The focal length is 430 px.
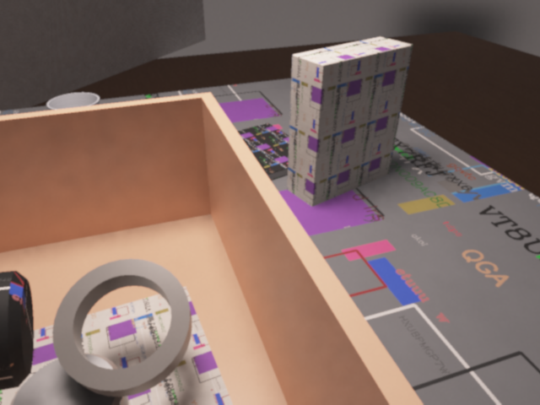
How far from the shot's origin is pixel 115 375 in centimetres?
31.4

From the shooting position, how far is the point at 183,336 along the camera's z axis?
13.15 inches

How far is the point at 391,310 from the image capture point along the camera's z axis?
456 millimetres

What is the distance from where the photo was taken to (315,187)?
23.61 inches

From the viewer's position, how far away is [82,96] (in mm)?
778

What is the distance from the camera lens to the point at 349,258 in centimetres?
52.4

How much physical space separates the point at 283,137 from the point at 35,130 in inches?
16.72

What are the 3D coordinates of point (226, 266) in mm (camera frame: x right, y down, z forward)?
(-51, 75, 505)

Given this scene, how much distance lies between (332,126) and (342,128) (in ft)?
0.064

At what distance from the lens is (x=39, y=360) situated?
39.2 centimetres

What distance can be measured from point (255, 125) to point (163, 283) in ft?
1.802

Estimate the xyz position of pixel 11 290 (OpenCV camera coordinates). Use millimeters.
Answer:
(-156, 53, 253)

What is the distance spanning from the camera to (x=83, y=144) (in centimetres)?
48.3

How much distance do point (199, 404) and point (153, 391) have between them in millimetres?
44

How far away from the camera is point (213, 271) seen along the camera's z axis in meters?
0.497

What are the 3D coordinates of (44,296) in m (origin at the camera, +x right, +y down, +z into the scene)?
(-0.246, 0.102, 0.460)

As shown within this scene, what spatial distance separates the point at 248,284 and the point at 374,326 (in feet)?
0.439
